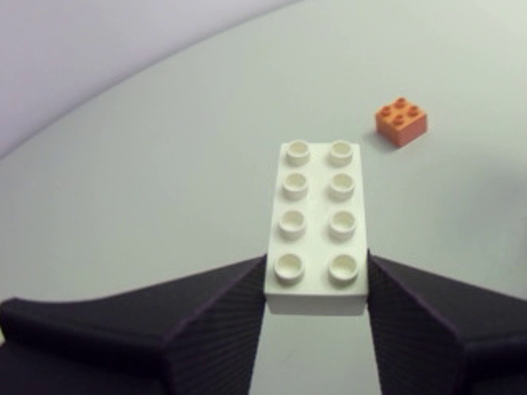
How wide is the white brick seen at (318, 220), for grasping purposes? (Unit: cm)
3.1 cm
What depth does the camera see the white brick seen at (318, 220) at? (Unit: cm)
11.9 cm
